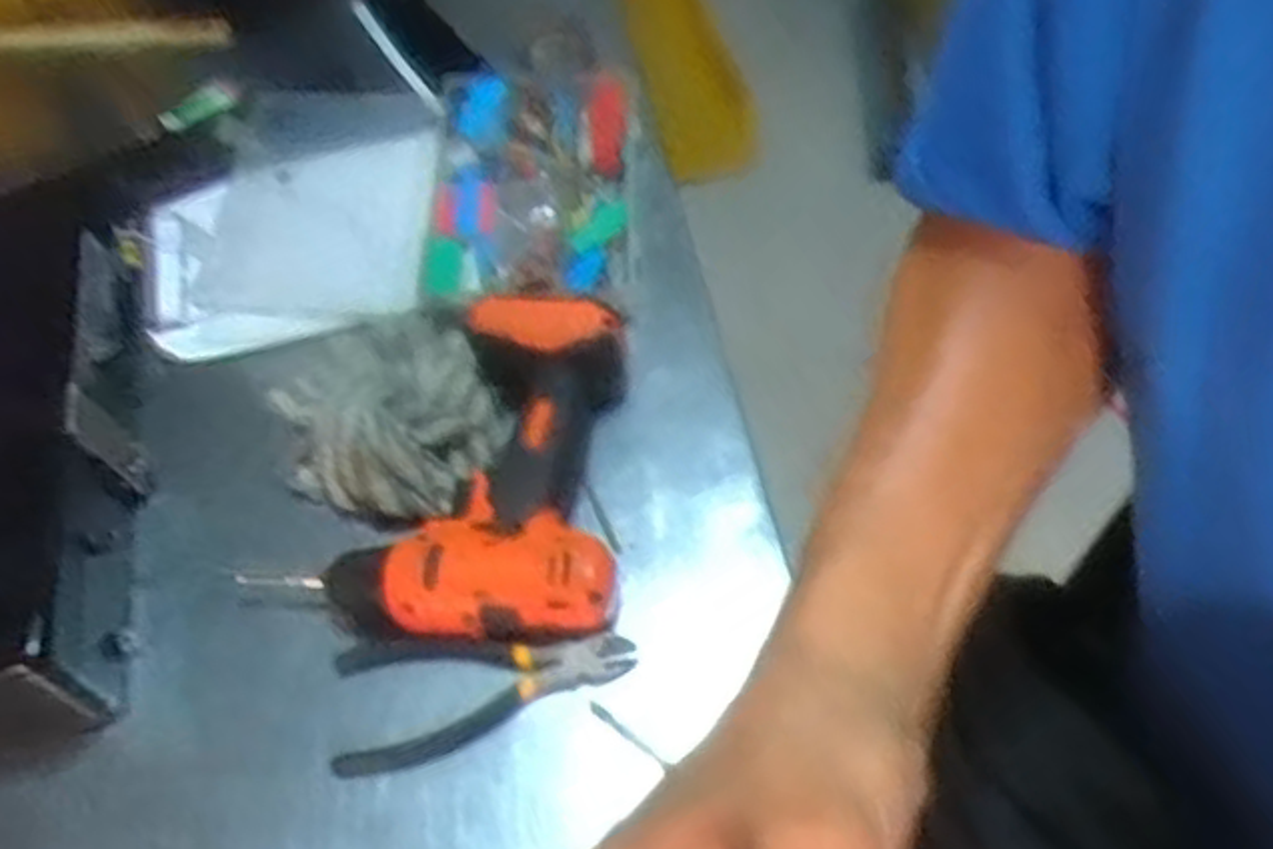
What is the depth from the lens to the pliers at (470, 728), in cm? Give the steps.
Edges: (332, 772), (627, 637)
Real span across the line of sight ≈ 16.3 cm
Apparent span = √((627 − 332)² + (772 − 637)²) = 324 px
Focal length ≈ 1110 px
Distance from the camera = focal length × real span ÷ apparent span = 1110 × 16.3 ÷ 324 = 55.8 cm
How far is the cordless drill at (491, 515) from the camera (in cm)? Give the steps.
Edges: (236, 578), (617, 576)
Real span across the line of sight ≈ 20.6 cm
Apparent span = √((617 − 236)² + (578 − 576)²) = 381 px
Distance from the camera = focal length × real span ÷ apparent span = 1110 × 20.6 ÷ 381 = 60.0 cm
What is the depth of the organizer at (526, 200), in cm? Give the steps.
Edges: (524, 75), (524, 289)
Real span across the line of sight ≈ 13.9 cm
Apparent span = 289 − 75 = 214 px
Distance from the camera = focal length × real span ÷ apparent span = 1110 × 13.9 ÷ 214 = 72.1 cm
